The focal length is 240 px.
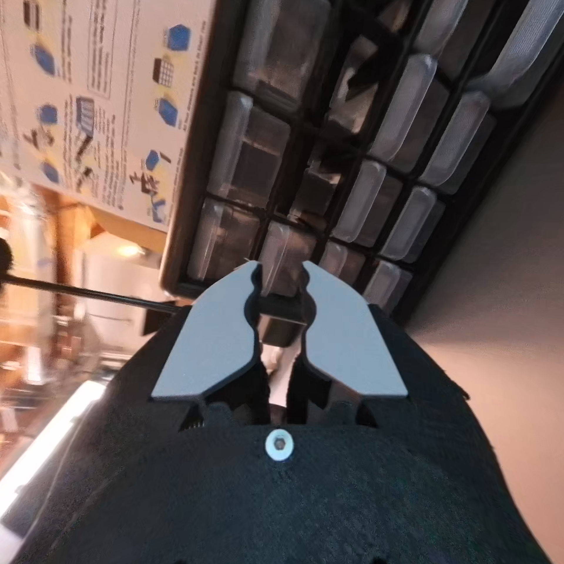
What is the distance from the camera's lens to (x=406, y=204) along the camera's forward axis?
0.179 m

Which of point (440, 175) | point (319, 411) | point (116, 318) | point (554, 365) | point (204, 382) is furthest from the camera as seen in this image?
point (116, 318)

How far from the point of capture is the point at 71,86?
292 mm

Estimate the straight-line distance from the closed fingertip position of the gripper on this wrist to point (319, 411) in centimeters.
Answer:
14.4

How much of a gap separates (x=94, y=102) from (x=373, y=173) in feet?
1.183

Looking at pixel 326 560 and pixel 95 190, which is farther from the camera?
pixel 95 190

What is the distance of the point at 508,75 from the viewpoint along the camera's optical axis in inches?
5.51

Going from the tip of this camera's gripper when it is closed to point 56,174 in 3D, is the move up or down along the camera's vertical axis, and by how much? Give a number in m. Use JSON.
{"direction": "up", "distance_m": 0.143}

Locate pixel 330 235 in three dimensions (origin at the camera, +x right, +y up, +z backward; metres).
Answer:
(0.037, 0.035, -0.180)

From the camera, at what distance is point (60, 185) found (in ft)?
1.129

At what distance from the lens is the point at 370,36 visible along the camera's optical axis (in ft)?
0.458

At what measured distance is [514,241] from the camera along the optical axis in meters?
0.161

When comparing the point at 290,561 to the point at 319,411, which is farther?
the point at 319,411

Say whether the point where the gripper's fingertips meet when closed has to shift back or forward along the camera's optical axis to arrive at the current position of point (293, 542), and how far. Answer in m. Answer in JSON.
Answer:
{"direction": "back", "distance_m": 0.106}

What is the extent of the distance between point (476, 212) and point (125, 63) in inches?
16.01

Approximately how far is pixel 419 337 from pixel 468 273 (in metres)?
0.065

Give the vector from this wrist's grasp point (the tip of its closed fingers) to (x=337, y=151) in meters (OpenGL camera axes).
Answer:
(0.040, 0.081, -0.021)

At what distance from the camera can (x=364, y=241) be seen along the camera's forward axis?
189mm

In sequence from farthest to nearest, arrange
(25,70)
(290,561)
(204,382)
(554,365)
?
(25,70)
(554,365)
(204,382)
(290,561)

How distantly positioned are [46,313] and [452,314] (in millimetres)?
4346

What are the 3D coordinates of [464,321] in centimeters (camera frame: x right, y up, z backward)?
(13.7, -3.0, -17.8)

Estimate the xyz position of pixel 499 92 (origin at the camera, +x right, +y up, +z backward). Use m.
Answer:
(0.139, 0.121, -0.151)

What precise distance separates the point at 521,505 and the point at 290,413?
17.9 centimetres

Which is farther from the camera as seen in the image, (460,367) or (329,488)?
(460,367)

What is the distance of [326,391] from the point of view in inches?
2.71

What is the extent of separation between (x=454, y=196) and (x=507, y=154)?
0.124 ft

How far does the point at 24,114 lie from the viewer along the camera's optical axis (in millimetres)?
309
